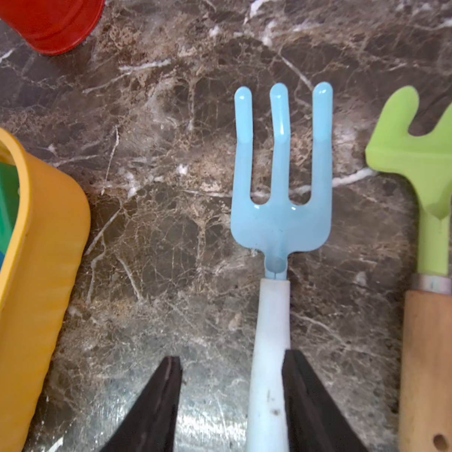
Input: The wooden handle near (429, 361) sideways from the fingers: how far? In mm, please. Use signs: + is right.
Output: +97
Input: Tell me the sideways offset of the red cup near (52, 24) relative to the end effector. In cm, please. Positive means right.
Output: -15.1
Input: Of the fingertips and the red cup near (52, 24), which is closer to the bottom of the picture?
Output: The fingertips
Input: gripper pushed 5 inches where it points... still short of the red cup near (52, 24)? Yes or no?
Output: Yes
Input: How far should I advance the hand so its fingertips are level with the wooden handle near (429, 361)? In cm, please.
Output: 2.4
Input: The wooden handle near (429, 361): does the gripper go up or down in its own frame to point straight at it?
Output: down
